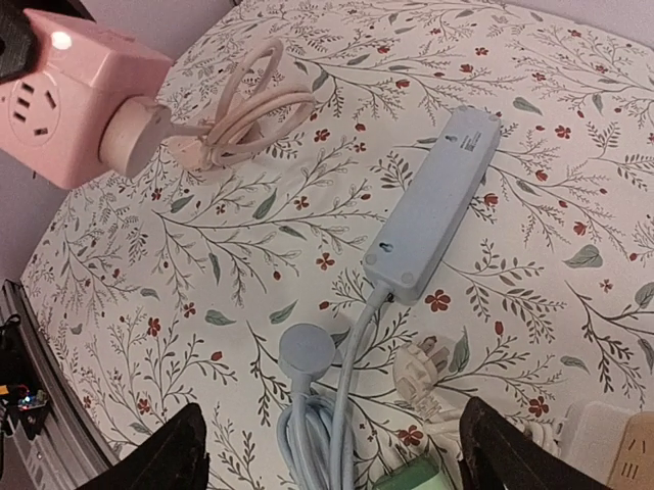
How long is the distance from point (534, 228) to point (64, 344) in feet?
1.66

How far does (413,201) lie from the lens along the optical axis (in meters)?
0.24

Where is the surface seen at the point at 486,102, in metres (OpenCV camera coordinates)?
(0.154, -0.137, 0.297)

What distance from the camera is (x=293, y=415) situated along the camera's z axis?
205mm

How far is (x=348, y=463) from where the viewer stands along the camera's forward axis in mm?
196

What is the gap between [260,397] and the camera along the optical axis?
0.796ft

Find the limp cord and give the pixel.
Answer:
[249, 108]

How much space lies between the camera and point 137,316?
12.17 inches

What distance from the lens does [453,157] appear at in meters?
0.25

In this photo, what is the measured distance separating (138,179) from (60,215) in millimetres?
190

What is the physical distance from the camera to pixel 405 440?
0.20 m

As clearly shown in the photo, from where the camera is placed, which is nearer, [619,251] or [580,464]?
[580,464]

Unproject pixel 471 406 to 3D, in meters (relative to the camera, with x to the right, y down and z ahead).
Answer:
(0.041, 0.047, 0.087)

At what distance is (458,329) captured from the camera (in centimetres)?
22.4

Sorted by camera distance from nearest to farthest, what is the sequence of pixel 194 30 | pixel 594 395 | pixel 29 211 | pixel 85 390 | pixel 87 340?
pixel 594 395
pixel 85 390
pixel 87 340
pixel 29 211
pixel 194 30

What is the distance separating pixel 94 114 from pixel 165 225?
0.27 metres

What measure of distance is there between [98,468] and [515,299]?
0.41 metres

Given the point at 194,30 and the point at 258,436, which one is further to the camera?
the point at 194,30
